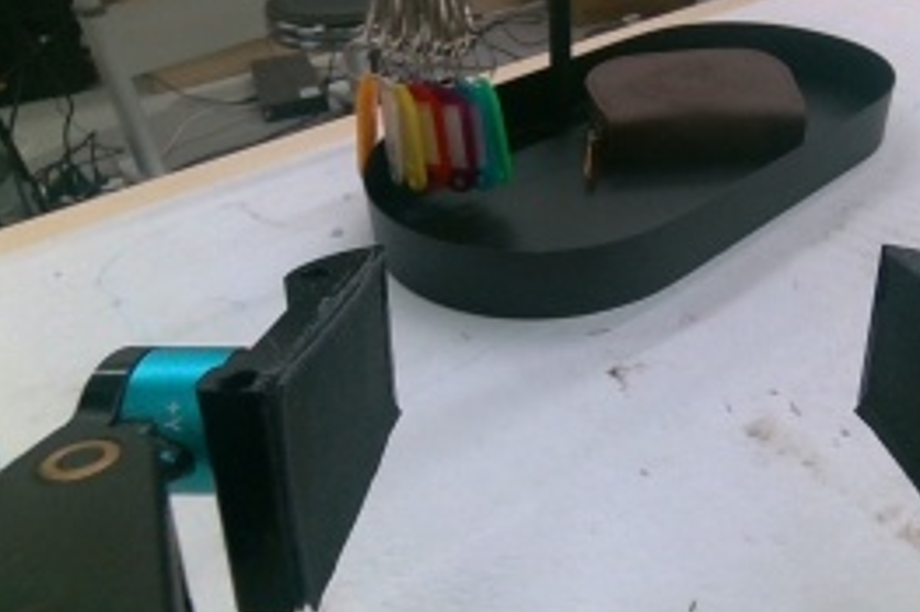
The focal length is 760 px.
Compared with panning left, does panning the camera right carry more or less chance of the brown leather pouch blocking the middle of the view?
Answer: More
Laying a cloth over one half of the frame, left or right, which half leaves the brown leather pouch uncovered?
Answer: Left
